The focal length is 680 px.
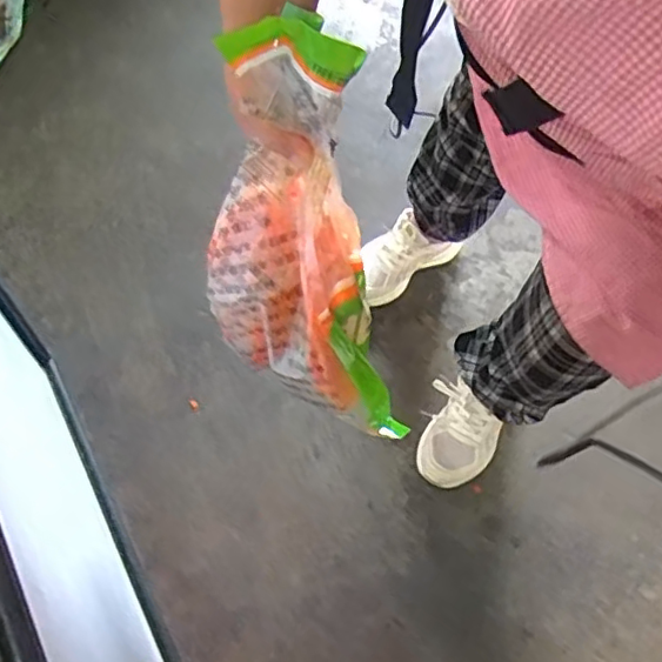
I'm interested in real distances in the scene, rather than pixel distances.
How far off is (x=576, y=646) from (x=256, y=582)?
44.8 cm

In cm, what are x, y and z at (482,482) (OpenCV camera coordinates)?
(22.8, 22.6, 104.5)

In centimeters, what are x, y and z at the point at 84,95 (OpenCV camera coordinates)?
(-50.2, -47.8, 136.3)

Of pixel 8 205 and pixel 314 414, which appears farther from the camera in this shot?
pixel 8 205

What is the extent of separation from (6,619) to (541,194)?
560 millimetres

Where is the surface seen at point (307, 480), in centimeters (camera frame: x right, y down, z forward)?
(-3.5, 22.1, 104.4)

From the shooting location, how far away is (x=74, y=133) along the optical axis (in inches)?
52.06

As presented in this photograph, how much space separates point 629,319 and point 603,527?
55.9 centimetres

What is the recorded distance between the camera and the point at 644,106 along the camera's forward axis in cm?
27.5

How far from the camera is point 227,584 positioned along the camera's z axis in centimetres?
97.4

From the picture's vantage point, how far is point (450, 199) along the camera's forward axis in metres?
1.02

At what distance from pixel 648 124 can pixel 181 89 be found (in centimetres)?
123.9

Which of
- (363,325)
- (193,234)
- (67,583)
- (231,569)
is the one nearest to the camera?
(363,325)

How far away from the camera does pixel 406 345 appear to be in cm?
116.3

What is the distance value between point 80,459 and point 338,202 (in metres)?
0.50

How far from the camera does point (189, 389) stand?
1.10 meters

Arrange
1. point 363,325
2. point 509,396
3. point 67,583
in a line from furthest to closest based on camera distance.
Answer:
point 509,396, point 67,583, point 363,325

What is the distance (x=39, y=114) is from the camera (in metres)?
1.34

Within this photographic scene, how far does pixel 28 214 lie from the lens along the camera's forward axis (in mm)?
1222

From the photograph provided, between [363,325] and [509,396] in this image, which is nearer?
[363,325]

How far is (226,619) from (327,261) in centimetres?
61.6

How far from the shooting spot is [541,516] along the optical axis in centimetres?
103.3
